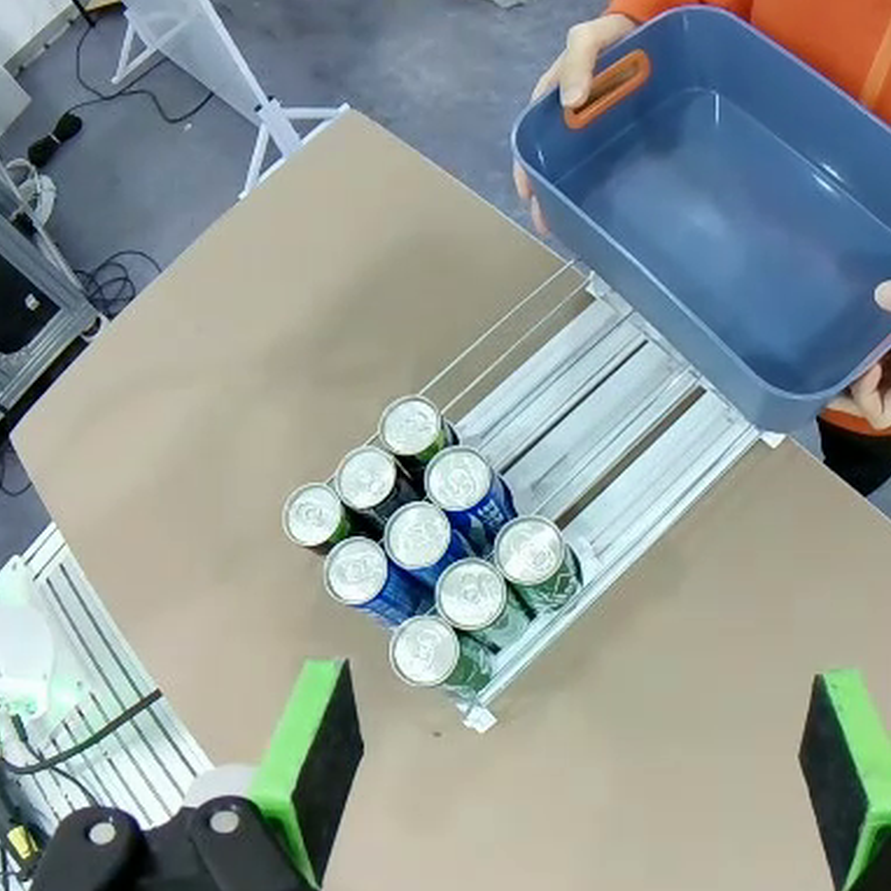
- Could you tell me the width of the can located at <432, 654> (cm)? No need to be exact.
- 4 cm
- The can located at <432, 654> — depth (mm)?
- 578 mm
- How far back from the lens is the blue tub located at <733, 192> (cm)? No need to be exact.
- 61 cm
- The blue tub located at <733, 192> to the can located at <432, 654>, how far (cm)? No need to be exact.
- 41 cm
